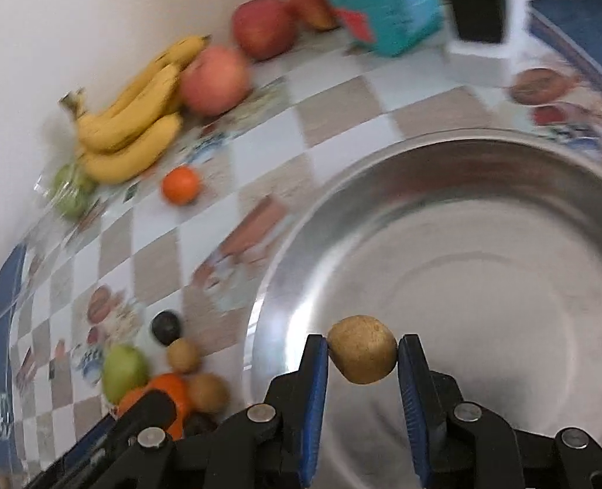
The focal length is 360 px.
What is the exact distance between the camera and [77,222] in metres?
0.450

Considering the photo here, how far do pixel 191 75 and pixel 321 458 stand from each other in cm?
34.6

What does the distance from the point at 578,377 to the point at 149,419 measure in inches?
8.03

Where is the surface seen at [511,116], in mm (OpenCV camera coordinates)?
(139, -89, 203)

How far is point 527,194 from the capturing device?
16.9cm

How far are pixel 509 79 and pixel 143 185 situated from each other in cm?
37.0

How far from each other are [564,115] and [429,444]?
0.231 meters

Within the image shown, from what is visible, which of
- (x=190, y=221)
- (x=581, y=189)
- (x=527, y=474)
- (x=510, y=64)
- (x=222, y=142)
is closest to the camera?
(x=527, y=474)

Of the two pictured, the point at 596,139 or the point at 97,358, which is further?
the point at 97,358

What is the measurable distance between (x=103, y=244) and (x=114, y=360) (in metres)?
0.178

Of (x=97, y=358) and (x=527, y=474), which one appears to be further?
(x=97, y=358)

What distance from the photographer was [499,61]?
198mm

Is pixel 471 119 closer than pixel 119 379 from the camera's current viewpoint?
Yes

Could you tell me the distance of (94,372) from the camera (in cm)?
30.5

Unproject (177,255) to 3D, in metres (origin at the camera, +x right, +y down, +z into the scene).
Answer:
(-0.108, 0.009, 0.299)

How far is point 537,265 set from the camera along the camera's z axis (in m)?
0.161

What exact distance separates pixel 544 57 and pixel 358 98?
0.522 ft

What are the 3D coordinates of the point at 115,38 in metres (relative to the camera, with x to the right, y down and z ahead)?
(-0.260, -0.271, 0.378)

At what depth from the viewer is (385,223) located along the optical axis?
209 mm

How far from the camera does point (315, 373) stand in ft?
0.314

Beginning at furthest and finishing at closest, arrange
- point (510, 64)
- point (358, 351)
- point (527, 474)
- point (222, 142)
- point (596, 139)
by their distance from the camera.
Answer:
point (222, 142)
point (510, 64)
point (596, 139)
point (358, 351)
point (527, 474)

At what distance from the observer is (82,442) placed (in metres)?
0.134

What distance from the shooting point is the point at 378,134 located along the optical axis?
247mm
